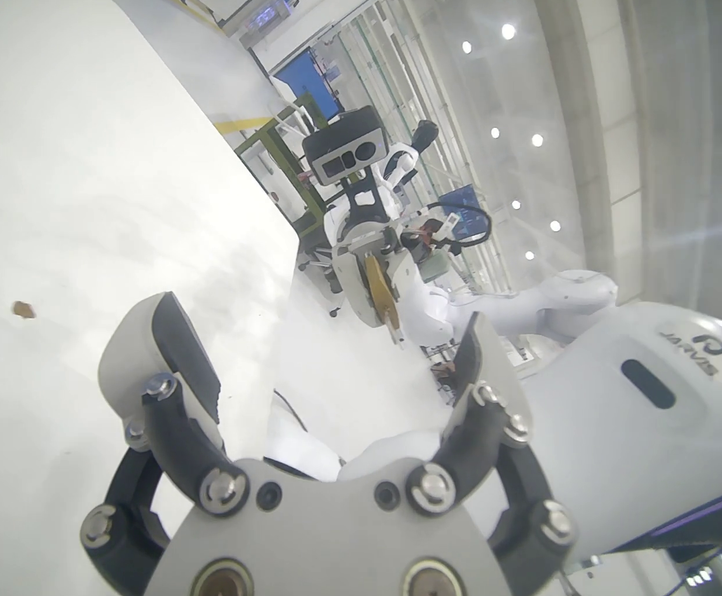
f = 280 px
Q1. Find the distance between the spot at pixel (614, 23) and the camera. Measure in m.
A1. 2.71 metres

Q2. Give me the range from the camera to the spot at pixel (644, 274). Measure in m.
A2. 4.44 metres

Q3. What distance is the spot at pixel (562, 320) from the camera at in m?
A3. 0.54 metres

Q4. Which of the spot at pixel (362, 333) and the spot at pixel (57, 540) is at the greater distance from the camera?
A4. the spot at pixel (362, 333)

